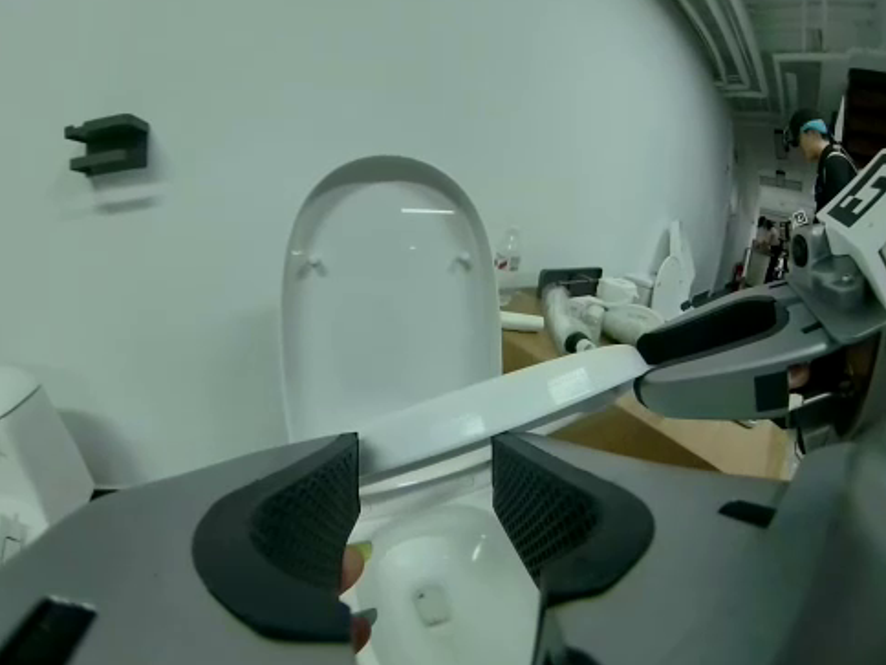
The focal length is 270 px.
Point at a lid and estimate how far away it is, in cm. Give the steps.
Position in the image: (390, 306)
Endpoints: (283, 303), (494, 283)
Apparent size = √((494 − 283)² + (303 − 283)²) = 212 px
Real size ≈ 35.3 cm
Distance from the camera = focal length × real size / apparent size = 270 × 35.3 / 212 = 45.0 cm
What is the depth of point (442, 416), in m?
0.114
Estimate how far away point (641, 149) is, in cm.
105.8
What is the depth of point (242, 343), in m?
0.590
